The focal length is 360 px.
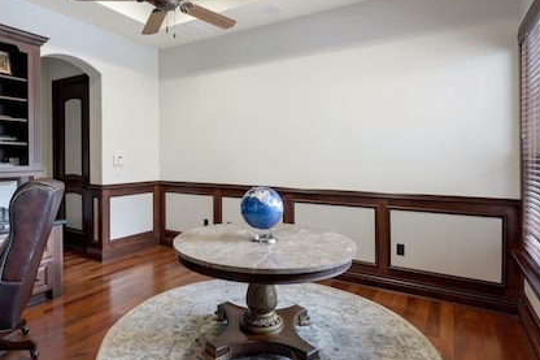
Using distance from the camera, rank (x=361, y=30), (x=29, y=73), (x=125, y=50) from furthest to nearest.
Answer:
(x=125, y=50) → (x=361, y=30) → (x=29, y=73)

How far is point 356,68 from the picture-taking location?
146 inches

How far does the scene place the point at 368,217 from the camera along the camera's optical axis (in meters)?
3.73

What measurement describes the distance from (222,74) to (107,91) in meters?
1.47

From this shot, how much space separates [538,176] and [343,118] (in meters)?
1.69

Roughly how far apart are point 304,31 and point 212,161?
1.95m

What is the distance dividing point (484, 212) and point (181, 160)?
11.6 ft

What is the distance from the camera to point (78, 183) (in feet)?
15.0

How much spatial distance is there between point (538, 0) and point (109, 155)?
14.0 feet

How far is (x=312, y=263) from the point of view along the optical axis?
6.59 ft

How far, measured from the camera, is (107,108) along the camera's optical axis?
4.26m

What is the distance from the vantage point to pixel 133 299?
3133 mm

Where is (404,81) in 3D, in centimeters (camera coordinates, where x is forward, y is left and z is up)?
(350, -126, 95)

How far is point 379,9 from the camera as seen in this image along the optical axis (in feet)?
11.7

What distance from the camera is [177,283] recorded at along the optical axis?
3.54 m

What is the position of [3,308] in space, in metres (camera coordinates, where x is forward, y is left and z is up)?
(1.95, 1.55, -0.74)

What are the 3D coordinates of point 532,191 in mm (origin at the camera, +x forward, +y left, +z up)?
(2836, -1928, -79)

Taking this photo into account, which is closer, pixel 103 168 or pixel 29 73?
pixel 29 73

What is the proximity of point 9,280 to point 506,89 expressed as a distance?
3.88 m

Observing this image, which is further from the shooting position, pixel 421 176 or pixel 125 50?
pixel 125 50

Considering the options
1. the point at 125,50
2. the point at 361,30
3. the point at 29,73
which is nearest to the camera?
the point at 29,73

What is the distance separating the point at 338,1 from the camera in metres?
3.62
